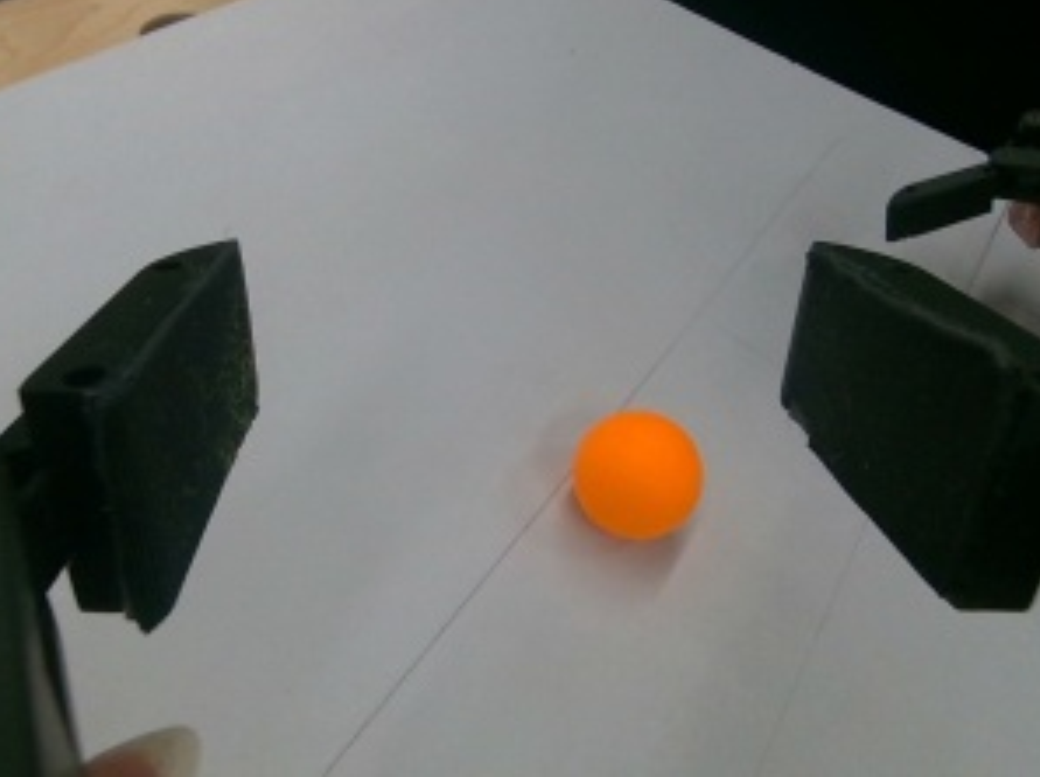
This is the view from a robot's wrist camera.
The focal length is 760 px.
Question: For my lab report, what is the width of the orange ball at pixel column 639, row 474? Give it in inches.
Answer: Around 1.5 inches, I'd say.

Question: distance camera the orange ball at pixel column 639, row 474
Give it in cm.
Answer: About 22.4 centimetres from the camera.

